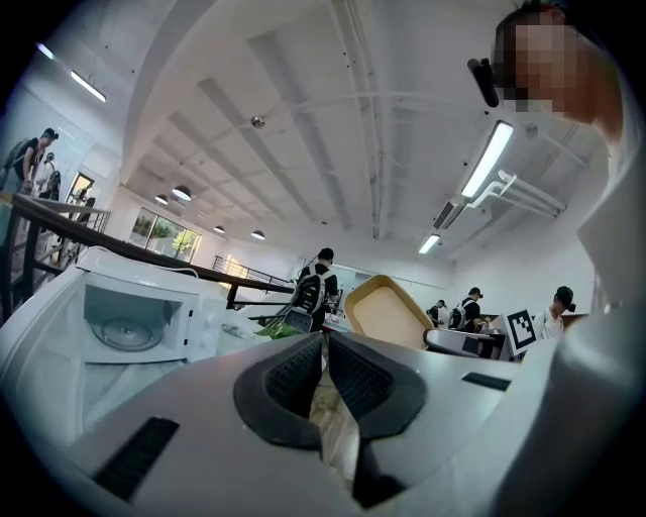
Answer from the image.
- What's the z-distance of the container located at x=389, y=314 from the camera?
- 26.2 centimeters
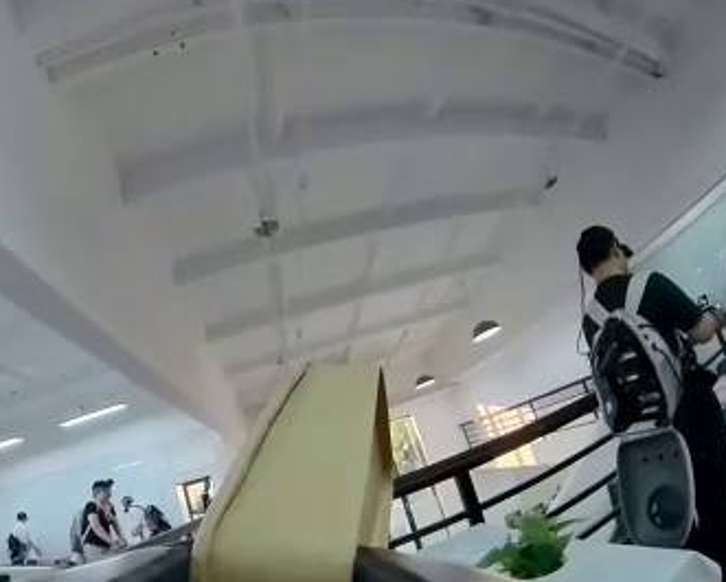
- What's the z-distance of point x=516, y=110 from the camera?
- 365.9 centimeters
